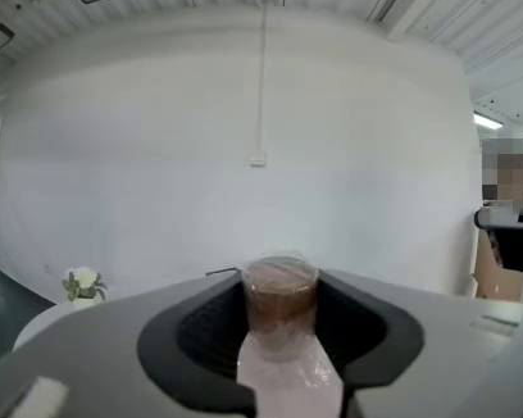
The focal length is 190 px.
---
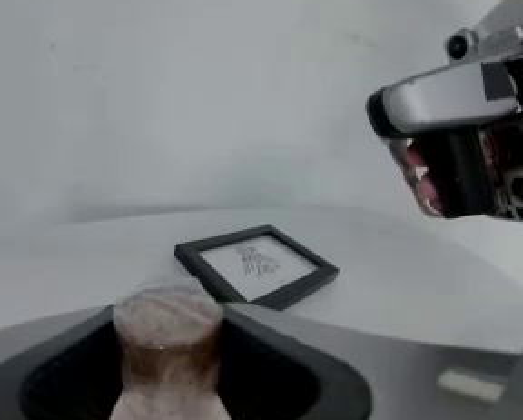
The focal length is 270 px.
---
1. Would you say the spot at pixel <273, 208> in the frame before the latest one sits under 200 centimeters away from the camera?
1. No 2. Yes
2.
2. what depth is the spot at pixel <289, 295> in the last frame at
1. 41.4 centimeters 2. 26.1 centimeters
2.
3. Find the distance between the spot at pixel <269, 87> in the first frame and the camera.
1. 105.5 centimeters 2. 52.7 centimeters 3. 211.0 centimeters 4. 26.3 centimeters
1.
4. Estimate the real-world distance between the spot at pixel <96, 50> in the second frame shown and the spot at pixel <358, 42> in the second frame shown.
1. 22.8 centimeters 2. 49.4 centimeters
2.
